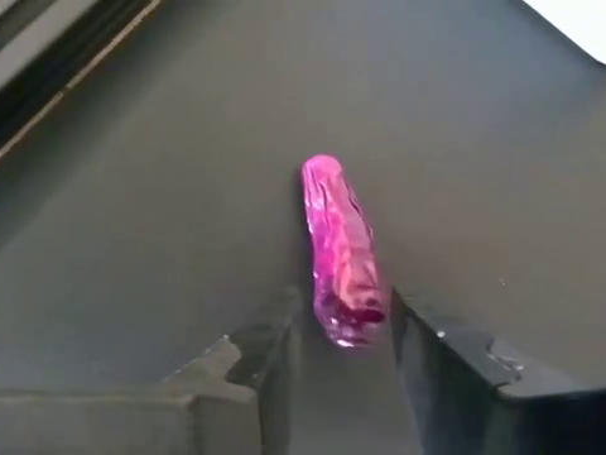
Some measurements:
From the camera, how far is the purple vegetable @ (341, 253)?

Roughly 4.2 in.

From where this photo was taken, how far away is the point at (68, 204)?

Roughly 4.5 in.

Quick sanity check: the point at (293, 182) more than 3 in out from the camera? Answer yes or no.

Yes.

